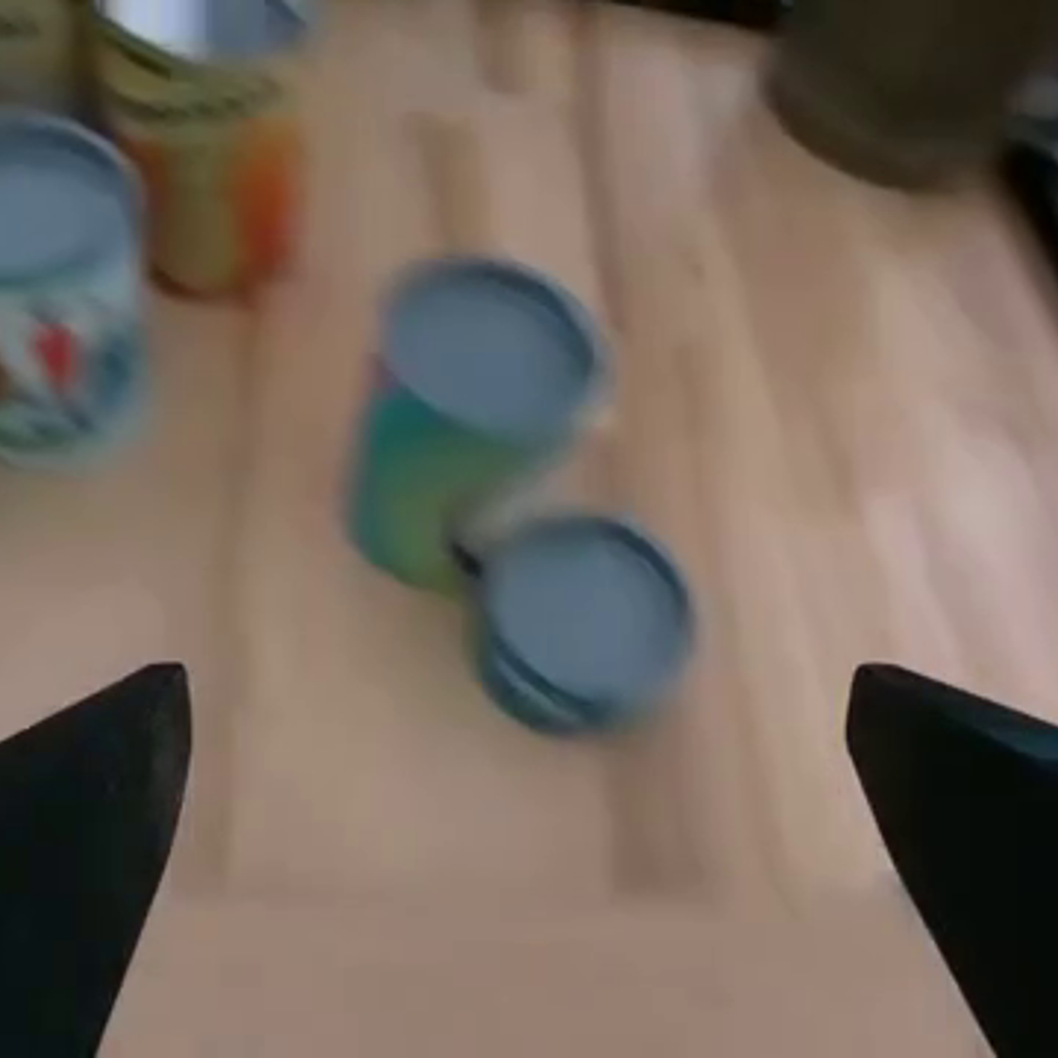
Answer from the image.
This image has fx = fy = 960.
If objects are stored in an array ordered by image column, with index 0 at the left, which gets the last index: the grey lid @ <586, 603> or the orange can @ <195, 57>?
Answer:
the grey lid
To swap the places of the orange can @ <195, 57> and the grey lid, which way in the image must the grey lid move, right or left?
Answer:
left
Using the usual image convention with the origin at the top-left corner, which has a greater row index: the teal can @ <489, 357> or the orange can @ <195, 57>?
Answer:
the teal can
